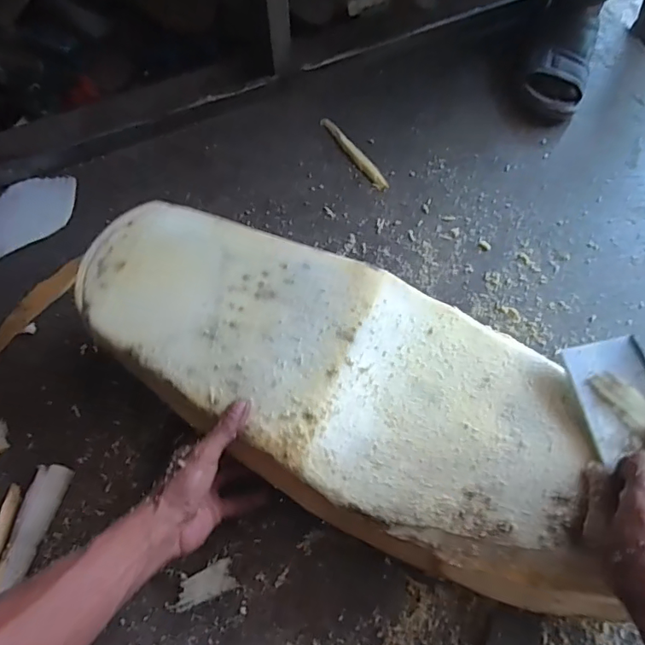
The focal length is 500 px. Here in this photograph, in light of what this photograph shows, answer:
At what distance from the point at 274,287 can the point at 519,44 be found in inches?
23.92

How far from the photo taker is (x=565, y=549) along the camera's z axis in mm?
445

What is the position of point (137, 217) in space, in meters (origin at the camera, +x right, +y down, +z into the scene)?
(-0.201, -0.114, 0.549)

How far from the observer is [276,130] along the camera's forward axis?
0.785 metres

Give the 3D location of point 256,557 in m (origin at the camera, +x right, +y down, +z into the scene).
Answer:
(-0.075, 0.267, 0.559)

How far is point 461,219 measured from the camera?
734mm

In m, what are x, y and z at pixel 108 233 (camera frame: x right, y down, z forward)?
(-0.227, -0.094, 0.535)

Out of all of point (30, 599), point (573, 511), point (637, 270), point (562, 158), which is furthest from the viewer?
point (562, 158)

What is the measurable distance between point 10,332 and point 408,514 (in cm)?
55.2

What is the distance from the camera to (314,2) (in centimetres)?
78.2

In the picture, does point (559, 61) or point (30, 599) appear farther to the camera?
point (559, 61)

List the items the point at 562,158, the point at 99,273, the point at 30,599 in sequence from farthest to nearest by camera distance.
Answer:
the point at 562,158 > the point at 99,273 > the point at 30,599

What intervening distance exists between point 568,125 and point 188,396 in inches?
28.22

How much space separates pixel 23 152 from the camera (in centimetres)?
75.8

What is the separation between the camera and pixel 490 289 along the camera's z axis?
0.688 meters

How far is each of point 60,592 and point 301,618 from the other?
0.920ft

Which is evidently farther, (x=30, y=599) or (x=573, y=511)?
(x=573, y=511)

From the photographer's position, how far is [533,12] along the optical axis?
788 millimetres

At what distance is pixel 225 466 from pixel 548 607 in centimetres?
34.6

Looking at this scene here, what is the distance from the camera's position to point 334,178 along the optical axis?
76.4 centimetres

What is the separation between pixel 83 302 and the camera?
50.5cm

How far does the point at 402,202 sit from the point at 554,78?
31.3 centimetres
